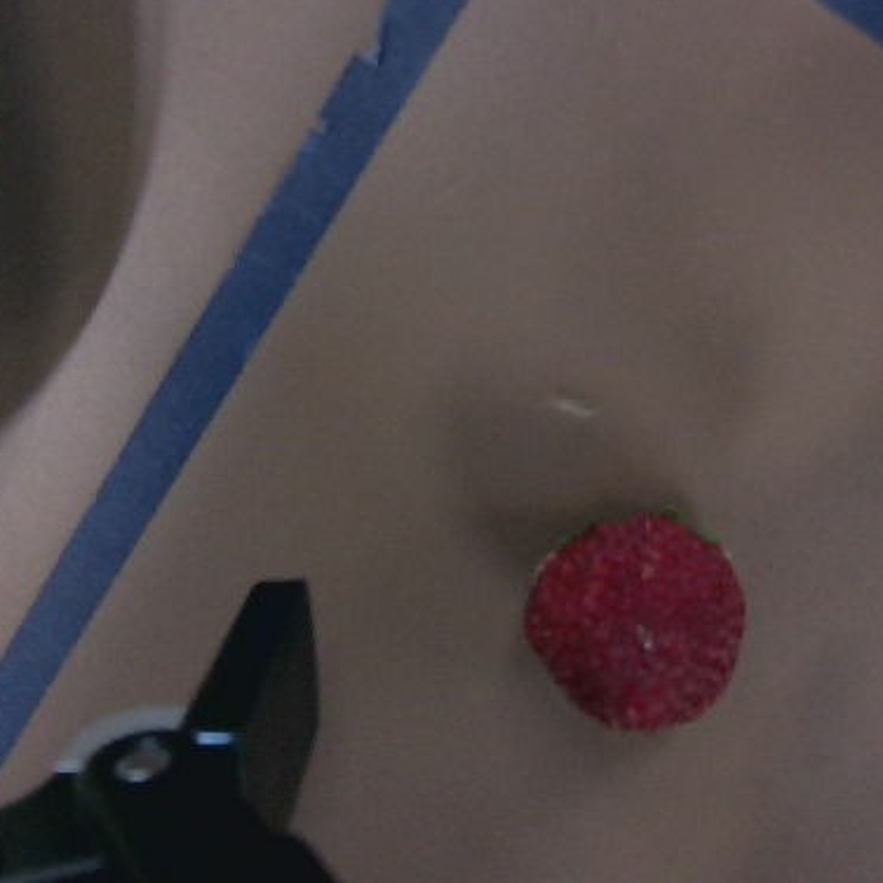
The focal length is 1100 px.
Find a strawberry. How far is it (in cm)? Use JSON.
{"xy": [637, 602], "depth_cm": 14.9}
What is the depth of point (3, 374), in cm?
17.4
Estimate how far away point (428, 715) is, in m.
0.186
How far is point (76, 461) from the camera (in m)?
0.177
